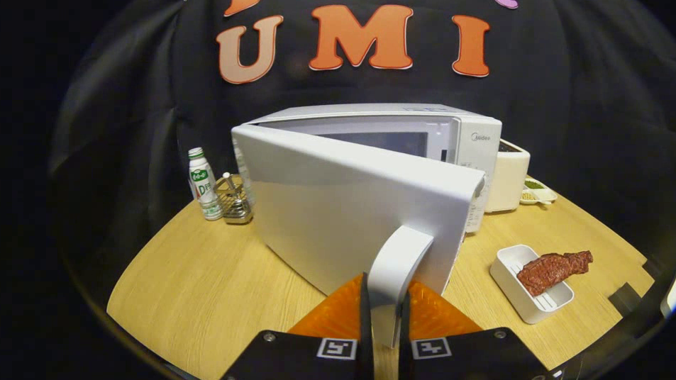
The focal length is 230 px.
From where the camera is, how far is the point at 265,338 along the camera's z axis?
7.0 centimetres

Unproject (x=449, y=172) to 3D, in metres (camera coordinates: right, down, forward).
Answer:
(0.058, -0.010, 0.112)

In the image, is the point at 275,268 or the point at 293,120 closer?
the point at 293,120

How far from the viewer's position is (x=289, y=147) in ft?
0.628

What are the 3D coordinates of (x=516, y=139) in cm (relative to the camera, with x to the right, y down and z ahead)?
(69.1, -23.1, 69.8)

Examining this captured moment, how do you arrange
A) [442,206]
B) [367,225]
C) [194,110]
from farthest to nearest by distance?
[194,110] > [367,225] > [442,206]

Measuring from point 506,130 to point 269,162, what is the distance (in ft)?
2.854

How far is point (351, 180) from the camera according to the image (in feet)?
0.487

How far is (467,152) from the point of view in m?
0.297

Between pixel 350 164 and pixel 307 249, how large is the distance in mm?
152

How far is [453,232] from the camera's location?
10.8 centimetres

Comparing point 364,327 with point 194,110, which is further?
point 194,110

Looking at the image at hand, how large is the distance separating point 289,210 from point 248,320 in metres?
0.204

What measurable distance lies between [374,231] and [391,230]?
15 millimetres

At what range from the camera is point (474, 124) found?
27.6 cm

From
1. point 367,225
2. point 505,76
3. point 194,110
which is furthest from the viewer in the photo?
point 194,110

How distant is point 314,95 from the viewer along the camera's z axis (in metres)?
0.733

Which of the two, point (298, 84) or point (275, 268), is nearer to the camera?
point (275, 268)

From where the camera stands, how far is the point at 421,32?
56.2 cm

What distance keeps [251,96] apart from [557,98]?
1244 millimetres

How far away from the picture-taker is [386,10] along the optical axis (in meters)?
0.533

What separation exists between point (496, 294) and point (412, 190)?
28.7 cm

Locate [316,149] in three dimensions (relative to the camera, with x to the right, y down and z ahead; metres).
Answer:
(-0.017, -0.033, 0.168)
